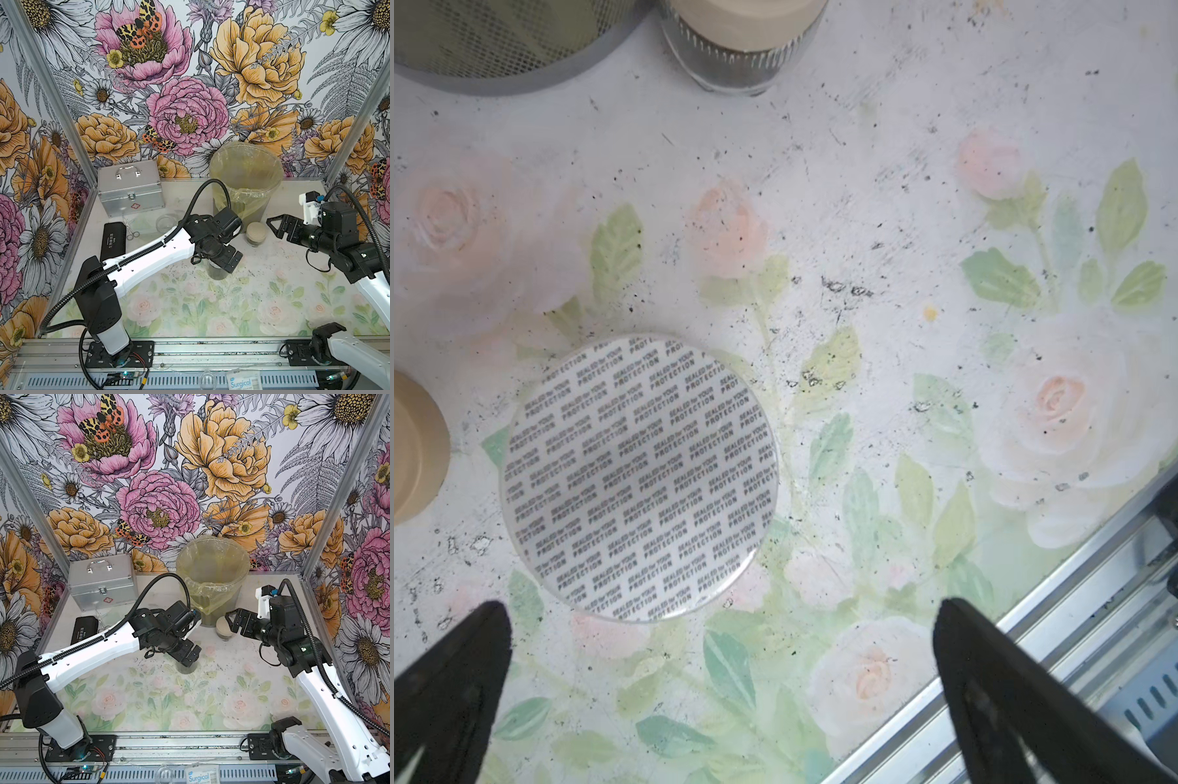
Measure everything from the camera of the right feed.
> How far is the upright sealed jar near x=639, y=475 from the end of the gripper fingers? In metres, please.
Around 0.052m
